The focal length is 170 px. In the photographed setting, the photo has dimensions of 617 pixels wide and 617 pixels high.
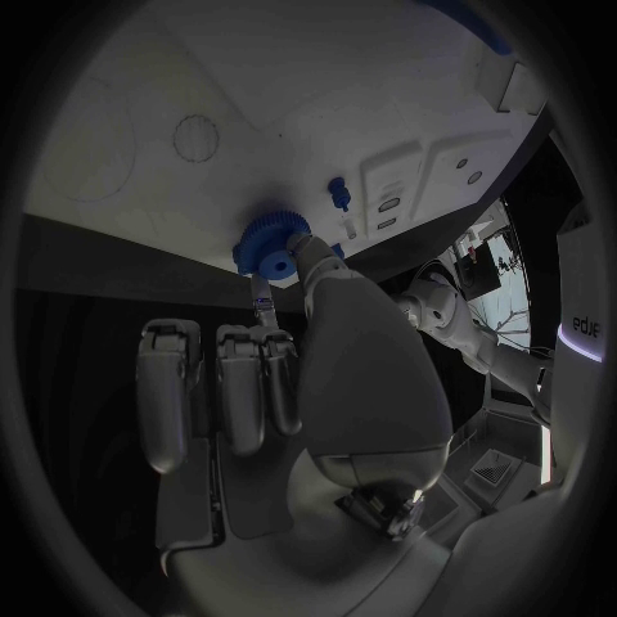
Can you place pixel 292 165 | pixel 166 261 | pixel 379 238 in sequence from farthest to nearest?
1. pixel 379 238
2. pixel 166 261
3. pixel 292 165

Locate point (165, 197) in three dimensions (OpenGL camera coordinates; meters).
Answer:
(-0.087, 0.055, -0.078)

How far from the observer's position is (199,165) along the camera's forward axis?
0.073 meters

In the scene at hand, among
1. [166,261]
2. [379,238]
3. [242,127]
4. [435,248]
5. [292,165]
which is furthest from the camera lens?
[435,248]

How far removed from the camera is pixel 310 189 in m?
0.123

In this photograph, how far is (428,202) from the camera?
0.542 ft

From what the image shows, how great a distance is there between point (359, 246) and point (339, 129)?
0.186m

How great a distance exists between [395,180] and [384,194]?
0.017m

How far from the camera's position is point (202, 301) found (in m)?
0.252

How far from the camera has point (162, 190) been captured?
73mm

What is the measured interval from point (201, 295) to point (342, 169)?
22.8 centimetres

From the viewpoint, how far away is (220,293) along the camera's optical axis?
25.3 cm

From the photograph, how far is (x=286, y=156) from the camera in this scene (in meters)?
0.090

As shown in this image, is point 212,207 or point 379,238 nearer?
point 212,207

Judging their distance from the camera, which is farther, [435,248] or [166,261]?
[435,248]

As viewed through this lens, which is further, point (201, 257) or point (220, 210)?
point (201, 257)

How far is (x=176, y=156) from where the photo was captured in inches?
2.42

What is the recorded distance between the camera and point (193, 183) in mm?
81

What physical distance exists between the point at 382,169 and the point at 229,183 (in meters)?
0.110

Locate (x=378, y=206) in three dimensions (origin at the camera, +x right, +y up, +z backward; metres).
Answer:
(0.074, 0.082, -0.153)

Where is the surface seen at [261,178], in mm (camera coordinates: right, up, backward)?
(-28, 68, -99)

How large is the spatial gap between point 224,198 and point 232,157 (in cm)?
2.9

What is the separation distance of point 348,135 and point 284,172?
0.152 ft
